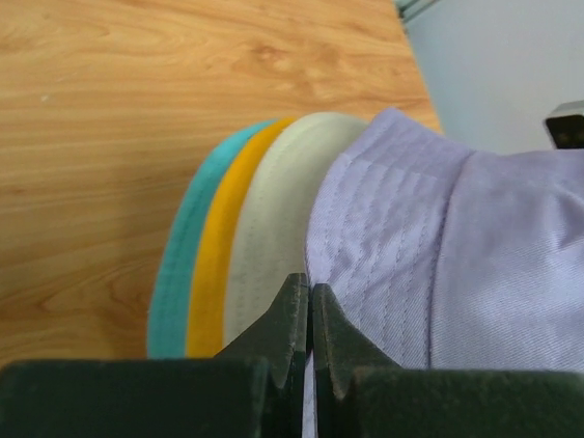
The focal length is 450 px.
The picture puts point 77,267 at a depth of eleven inches.
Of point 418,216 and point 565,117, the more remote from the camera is point 565,117.
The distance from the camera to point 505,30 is twenty-eight inches.
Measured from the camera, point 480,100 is thirty inches away.
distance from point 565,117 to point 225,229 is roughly twelve inches
